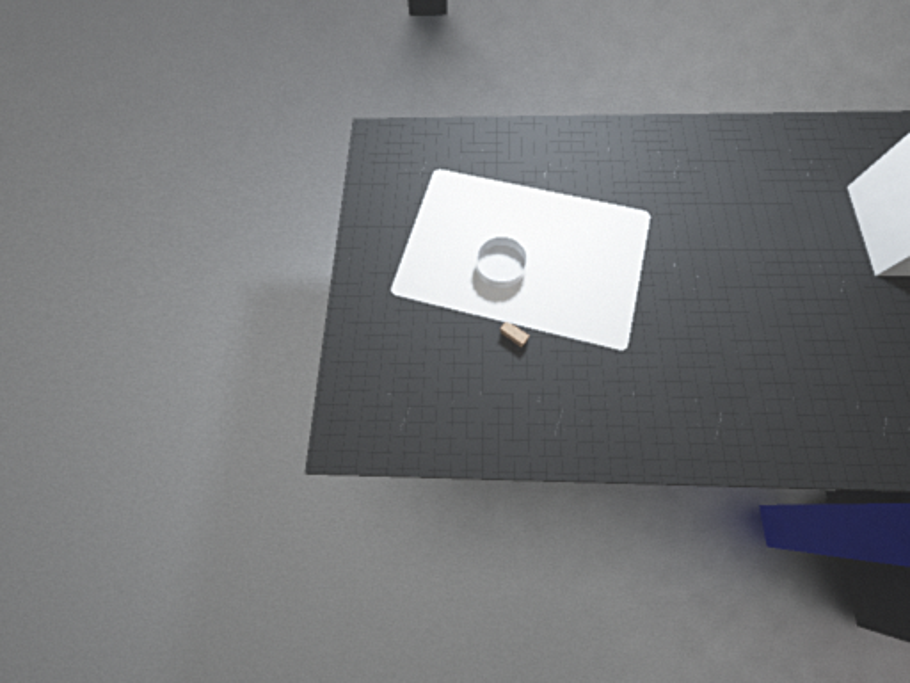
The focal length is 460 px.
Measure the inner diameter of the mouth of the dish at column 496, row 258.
14 cm

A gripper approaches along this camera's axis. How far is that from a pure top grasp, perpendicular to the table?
20°

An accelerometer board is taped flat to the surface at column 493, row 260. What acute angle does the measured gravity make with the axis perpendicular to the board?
1°

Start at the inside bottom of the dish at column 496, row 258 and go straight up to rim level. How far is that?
4 cm

